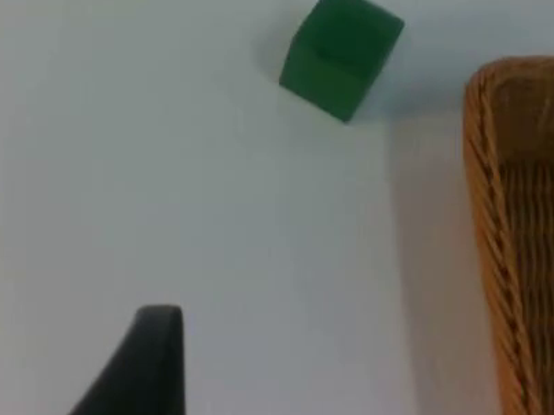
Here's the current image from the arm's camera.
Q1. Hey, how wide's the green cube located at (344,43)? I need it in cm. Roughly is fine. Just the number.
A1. 5

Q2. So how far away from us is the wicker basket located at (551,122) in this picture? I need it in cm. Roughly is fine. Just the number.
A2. 48

